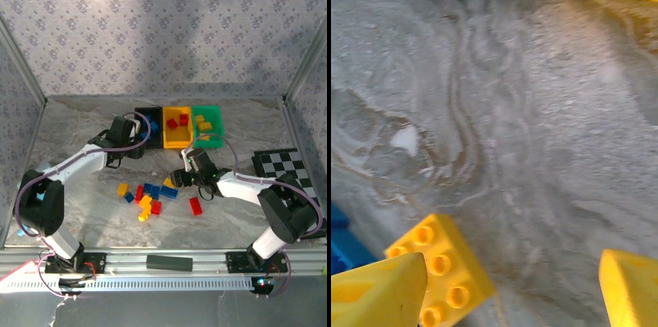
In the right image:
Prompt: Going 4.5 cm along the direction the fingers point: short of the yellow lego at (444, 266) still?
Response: no

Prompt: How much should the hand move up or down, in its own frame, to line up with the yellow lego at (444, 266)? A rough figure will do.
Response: 2 cm down

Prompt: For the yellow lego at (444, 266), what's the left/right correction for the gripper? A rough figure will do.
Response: 3 cm left

